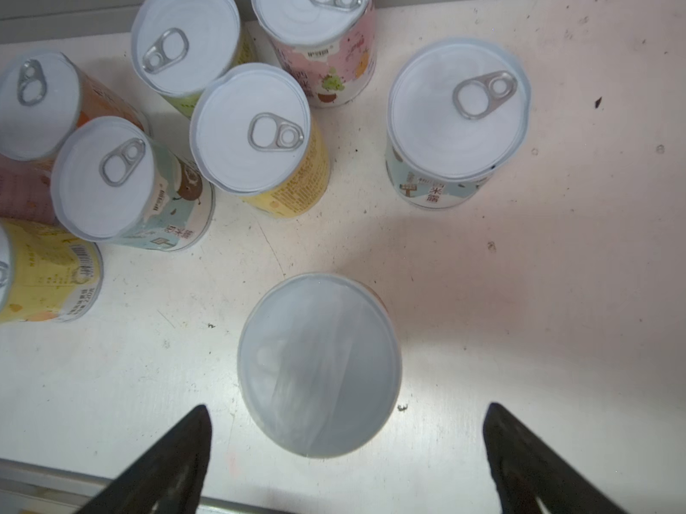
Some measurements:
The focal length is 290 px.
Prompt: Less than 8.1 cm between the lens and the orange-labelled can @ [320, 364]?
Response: Nope.

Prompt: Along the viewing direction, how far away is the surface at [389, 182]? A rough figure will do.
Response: 22 cm.

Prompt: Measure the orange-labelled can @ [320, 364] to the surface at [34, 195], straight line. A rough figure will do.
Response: 28 cm.

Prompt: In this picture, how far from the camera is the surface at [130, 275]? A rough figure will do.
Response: 24 cm.

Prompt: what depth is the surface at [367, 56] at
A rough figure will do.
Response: 20 cm.

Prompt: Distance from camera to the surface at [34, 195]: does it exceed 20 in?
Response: Nope.

